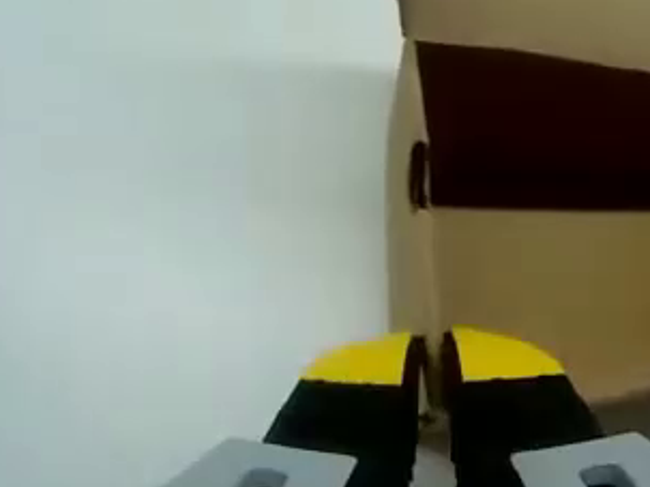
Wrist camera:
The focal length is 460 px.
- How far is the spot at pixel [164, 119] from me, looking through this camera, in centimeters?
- Roughly 27.5 cm
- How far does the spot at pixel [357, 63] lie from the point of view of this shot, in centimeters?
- Roughly 30.4 cm
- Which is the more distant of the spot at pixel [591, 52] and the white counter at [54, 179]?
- The white counter at [54, 179]
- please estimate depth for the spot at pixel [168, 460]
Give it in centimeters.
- Roughly 17.7 cm
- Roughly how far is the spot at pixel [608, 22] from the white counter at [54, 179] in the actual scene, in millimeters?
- Roughly 334 mm
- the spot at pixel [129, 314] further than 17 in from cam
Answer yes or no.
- No
